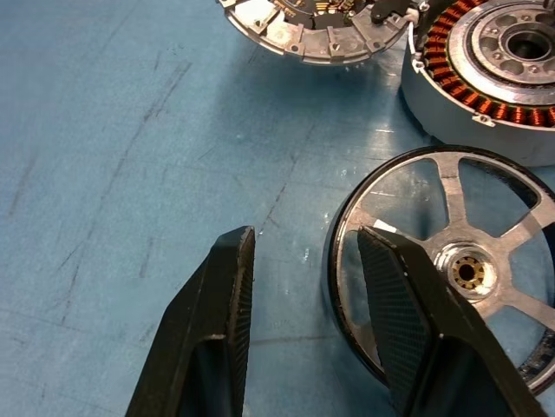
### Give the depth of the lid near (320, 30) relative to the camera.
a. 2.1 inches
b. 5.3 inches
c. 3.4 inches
b.

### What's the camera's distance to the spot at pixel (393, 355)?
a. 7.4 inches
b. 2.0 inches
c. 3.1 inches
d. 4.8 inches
c.

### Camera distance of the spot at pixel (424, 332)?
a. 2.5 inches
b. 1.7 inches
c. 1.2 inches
a.

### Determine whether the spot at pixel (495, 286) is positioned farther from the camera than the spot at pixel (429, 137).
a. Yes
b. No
b.

